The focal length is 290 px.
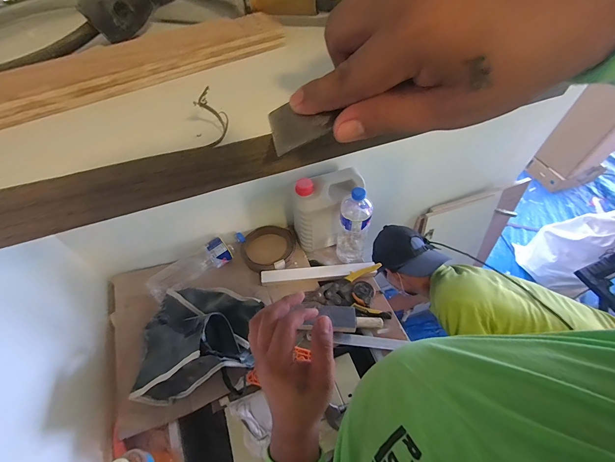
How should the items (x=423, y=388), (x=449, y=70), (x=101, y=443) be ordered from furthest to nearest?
(x=101, y=443) > (x=423, y=388) > (x=449, y=70)

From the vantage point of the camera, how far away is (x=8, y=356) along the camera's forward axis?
49.0cm

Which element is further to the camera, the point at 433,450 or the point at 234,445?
the point at 234,445

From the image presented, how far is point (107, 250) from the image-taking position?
2.542 ft

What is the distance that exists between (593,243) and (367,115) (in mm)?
1882

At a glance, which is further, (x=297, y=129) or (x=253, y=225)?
(x=253, y=225)

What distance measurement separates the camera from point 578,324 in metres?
0.70

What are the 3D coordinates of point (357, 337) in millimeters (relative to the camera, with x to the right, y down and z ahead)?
(120, 256, 711)

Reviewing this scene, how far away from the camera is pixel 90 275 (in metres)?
0.74

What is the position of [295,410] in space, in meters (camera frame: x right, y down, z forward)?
(-0.012, 0.181, 0.298)

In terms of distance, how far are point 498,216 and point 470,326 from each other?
0.84 metres

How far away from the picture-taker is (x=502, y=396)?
0.23 m

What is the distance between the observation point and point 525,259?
5.903 ft

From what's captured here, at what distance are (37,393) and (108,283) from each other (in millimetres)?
346

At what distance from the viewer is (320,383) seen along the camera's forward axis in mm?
297

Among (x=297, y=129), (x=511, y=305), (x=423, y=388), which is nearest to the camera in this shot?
(x=297, y=129)

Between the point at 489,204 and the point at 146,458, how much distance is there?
1.41 meters

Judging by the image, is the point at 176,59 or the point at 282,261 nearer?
the point at 176,59

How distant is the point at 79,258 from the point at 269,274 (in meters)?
0.47

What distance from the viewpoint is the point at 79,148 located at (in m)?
0.19

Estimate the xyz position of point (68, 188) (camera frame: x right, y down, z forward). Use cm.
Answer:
(-13.8, -2.4, 17.0)

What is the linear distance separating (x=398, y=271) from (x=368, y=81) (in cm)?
86.6

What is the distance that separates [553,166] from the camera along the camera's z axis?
2168 millimetres
